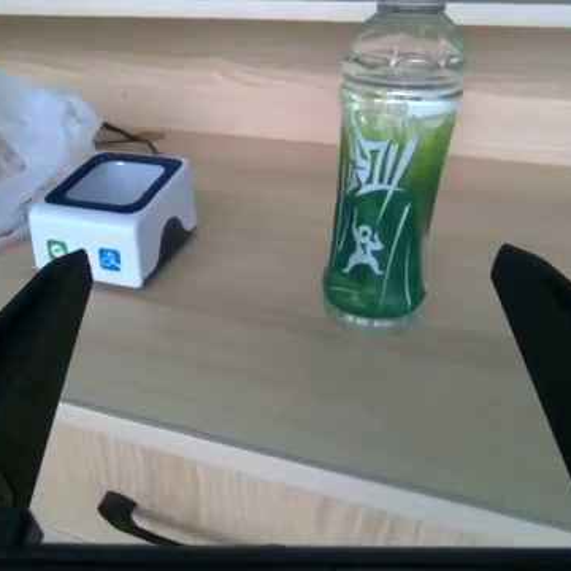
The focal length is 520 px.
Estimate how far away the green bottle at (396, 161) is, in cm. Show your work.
Real size ~ 5.6 cm
Edges: (340, 156), (442, 166)
Size in pixels = sqrt((442 - 340)**2 + (166 - 156)**2) = 102 px
Distance from the camera = focal length * real size / size in pixels = 520 * 5.6 / 102 = 28.5 cm
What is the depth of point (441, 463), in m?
0.266
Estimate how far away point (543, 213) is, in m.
0.477
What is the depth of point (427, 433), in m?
0.280
